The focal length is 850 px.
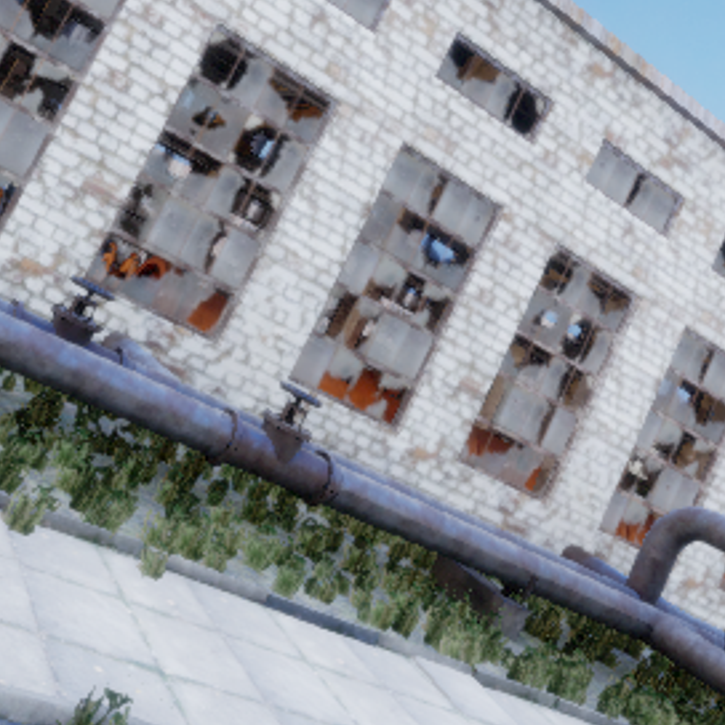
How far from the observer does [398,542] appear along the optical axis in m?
15.7

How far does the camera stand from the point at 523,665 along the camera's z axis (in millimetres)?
12207

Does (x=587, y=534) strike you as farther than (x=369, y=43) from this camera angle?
Yes

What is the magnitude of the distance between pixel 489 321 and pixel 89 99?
963 centimetres

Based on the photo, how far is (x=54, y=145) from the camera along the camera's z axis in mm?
13181

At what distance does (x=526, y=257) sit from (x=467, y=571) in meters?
6.95

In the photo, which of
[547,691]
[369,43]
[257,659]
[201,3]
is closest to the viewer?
[257,659]

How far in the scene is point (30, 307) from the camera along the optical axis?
13.7 meters

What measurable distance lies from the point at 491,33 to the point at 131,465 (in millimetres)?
11570

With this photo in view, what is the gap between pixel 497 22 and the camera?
17.1 metres

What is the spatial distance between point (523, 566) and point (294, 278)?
602cm

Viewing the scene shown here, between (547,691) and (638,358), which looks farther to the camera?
(638,358)

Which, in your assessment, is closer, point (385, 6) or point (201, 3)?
point (201, 3)

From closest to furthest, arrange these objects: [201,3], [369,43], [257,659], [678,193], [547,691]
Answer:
[257,659], [547,691], [201,3], [369,43], [678,193]

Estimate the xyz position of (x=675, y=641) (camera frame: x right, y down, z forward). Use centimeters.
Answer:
(476, 416, 1591)

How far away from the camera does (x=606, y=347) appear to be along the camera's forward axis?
69.3ft

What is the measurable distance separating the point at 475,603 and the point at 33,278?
8.68 meters

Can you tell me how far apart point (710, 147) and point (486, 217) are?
18.7ft

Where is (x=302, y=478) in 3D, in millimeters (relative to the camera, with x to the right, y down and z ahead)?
(-861, 1463, 11967)

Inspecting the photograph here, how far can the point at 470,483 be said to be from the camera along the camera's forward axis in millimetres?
19631

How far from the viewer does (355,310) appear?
38.6 metres

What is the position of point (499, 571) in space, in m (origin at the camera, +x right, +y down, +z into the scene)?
(1.90, 2.94, 14.23)

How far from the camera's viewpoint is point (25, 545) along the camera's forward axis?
7369mm
